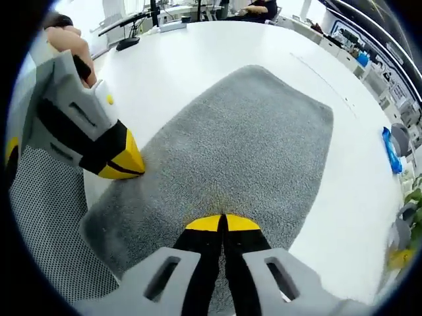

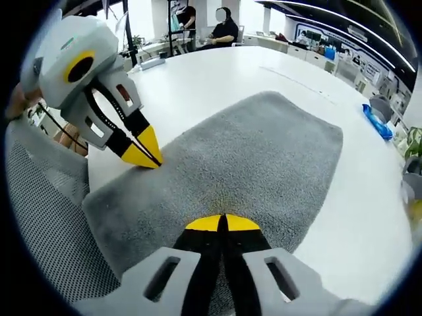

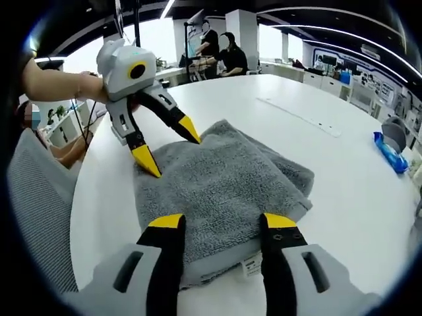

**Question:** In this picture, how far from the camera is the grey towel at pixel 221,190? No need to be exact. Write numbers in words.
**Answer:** fourteen centimetres

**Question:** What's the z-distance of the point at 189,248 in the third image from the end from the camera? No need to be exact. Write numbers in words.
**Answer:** six centimetres

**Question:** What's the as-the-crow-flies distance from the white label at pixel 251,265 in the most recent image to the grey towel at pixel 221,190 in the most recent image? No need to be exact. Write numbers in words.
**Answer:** eight centimetres

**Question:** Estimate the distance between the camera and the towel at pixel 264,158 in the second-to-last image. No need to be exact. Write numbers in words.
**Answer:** sixteen centimetres

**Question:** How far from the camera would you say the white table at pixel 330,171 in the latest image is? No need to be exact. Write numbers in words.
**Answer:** seventeen centimetres

